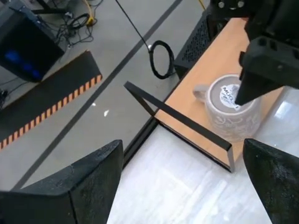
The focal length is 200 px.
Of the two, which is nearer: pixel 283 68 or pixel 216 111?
pixel 283 68

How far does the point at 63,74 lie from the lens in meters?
2.145

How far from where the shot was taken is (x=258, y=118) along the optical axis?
33.2cm

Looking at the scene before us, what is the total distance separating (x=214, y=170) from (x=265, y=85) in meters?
0.240

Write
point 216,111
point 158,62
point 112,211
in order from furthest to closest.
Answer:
point 158,62, point 112,211, point 216,111

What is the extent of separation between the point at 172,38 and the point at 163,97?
0.602 m

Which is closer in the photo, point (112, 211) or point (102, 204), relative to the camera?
point (102, 204)

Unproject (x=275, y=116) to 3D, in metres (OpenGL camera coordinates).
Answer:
(0.265, -0.010, -0.401)

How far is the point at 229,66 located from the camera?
44.0cm

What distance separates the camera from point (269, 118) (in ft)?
1.325

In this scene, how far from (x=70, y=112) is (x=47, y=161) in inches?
17.54

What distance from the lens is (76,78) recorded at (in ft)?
6.705

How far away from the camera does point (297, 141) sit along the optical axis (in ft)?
1.201

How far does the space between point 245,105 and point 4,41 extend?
2242 mm

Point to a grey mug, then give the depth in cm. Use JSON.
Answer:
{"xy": [232, 114], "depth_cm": 30.2}

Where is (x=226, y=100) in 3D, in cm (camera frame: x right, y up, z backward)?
(12.7, 1.9, -32.2)

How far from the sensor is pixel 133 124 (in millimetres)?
1549

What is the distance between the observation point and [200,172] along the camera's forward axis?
411 mm
